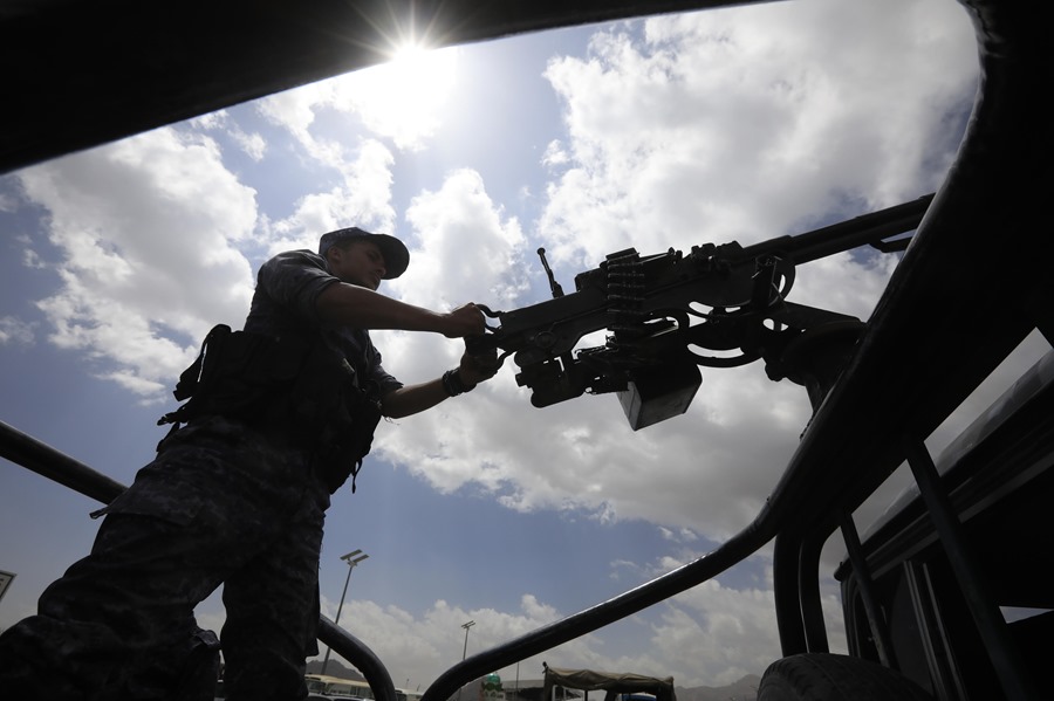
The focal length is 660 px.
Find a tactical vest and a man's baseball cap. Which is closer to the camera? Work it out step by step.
Tactical vest: pixel (285, 394), depth ≈ 133.7 cm
Man's baseball cap: pixel (382, 242), depth ≈ 182.0 cm
Compare the depths: 133.7 < 182.0
Answer: tactical vest
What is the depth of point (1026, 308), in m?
0.774
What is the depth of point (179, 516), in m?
1.076
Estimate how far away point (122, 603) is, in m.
0.994
